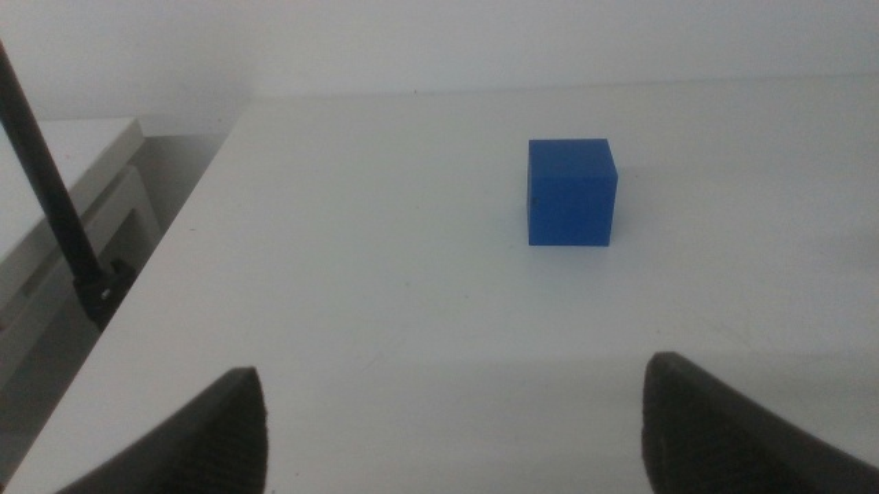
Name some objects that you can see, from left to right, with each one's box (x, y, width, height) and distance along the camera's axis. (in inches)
white furniture: [0, 118, 161, 269]; 20.5 in
black metal pole: [0, 41, 136, 290]; 16.8 in
white furniture: [8, 77, 871, 417]; 14.4 in
blue cube: [527, 139, 91, 107]; 13.9 in

